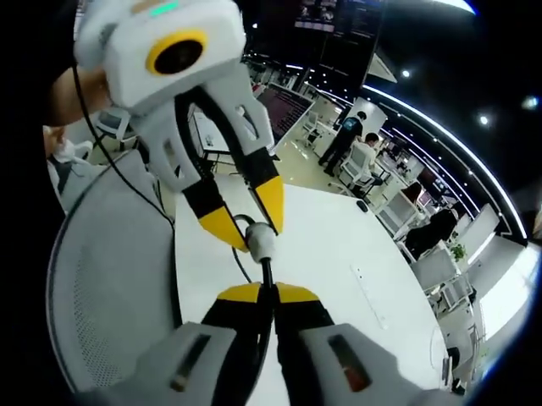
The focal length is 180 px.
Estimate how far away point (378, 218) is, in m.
2.068
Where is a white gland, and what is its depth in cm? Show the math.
Pixel: (260, 242)
Edge pixels: (248, 247), (275, 236)
Span in pixels = sqrt((275 - 248)**2 + (247 - 236)**2) = 29 px
True span ~ 2.1 cm
Distance from the camera = focal length * true span / span in pixels = 180 * 2.1 / 29 = 13.0 cm
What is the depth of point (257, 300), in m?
0.083
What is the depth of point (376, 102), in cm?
448.0
